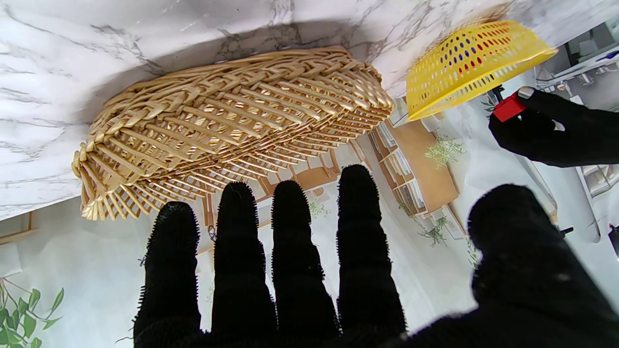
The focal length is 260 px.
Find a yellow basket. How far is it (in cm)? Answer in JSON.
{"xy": [491, 51], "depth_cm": 30.2}
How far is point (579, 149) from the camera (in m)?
0.299
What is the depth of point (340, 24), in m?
0.218
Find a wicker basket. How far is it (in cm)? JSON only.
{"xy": [205, 127], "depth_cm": 17.2}
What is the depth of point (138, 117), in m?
0.169
